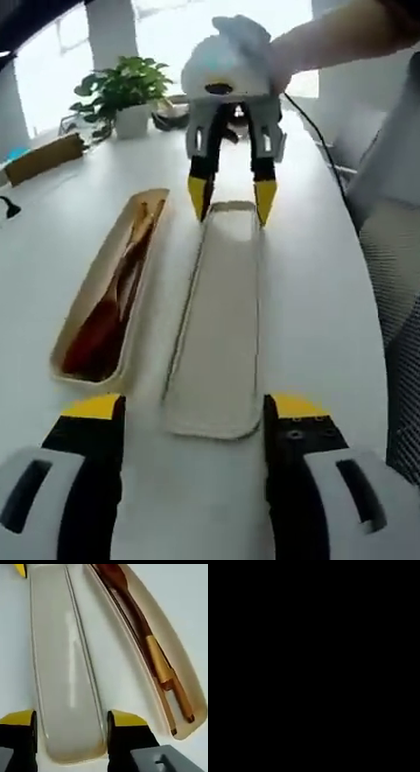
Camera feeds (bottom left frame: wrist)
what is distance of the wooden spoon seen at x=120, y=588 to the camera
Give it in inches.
6.4 in.
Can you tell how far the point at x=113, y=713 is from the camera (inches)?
4.4 in.
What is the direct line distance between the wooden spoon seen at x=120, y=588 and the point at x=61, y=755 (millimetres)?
178 mm.
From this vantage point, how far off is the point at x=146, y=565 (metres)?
0.207 m.
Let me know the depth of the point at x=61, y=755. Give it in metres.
0.111 m.
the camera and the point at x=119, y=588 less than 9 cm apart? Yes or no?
No.
